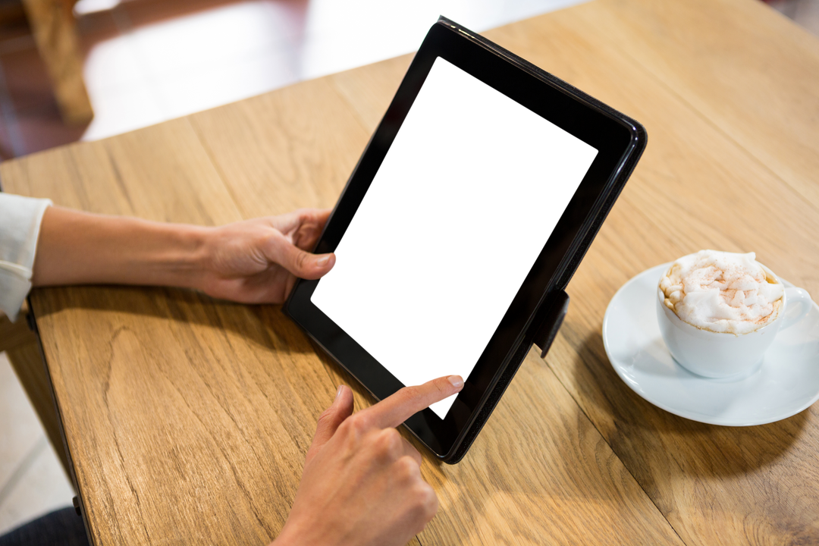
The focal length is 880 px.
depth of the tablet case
About 55.1 centimetres
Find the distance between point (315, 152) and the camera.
About 79.6 centimetres
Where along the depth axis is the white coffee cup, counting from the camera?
About 56.4 centimetres
